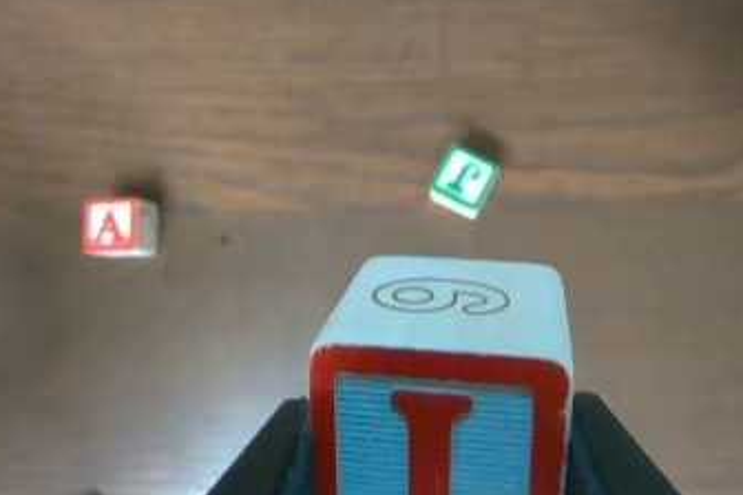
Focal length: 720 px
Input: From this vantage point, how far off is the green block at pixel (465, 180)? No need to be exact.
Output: Approximately 40 cm.
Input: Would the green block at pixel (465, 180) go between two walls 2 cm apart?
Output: No.
